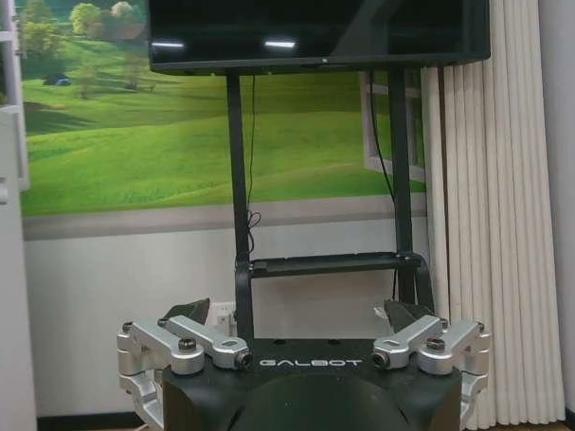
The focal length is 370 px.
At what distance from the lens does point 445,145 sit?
3.855 feet

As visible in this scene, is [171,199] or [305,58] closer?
[305,58]

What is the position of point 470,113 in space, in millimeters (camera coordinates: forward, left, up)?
(1162, -568, 318)

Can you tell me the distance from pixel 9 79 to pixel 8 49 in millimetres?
99

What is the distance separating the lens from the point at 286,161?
128.6 centimetres

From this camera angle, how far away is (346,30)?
1040mm

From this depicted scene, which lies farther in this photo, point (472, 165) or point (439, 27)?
point (472, 165)

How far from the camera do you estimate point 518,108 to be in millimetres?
1160

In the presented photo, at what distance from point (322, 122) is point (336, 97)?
0.101 meters

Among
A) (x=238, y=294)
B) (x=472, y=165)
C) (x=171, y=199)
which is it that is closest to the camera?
(x=238, y=294)

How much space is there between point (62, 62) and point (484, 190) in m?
1.464

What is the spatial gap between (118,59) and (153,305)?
862mm

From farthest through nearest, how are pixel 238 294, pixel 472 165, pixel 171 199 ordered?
pixel 171 199 > pixel 472 165 > pixel 238 294

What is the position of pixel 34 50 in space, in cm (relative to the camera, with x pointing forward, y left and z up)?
(125.1, 86.7, 56.6)

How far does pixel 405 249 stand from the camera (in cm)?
118.3

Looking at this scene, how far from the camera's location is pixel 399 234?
3.922 feet

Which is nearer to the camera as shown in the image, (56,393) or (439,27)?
(439,27)

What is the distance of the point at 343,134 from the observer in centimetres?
129.0

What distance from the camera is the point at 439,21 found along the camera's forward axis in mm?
1058

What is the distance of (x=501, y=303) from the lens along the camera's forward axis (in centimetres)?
116.9

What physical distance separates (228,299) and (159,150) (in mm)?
572

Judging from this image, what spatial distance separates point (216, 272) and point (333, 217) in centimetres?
45.3

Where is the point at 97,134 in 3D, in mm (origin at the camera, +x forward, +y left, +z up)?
(1264, 658, 278)
